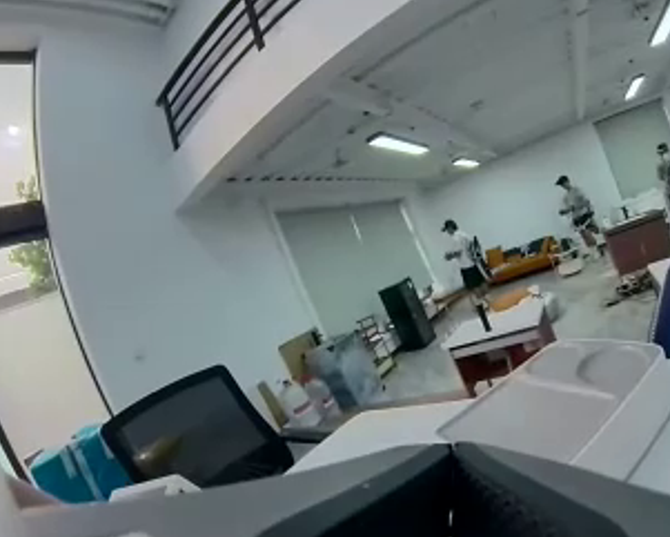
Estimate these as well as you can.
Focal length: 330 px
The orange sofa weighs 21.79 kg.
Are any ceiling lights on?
Yes, several ceiling lights are on.
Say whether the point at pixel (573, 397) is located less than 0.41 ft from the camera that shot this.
No
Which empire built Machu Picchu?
The Inca Empire built Machu Picchu.
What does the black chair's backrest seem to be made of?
It seems to be made of mesh fabric in a plastic frame.
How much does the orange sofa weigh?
21.79 kg
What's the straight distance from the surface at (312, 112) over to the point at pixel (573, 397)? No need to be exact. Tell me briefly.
Just about 10 ft.
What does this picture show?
It shows a tilted view of a large white-walled room with desks, an office chair, an orange sofa and a few people standing in the background.
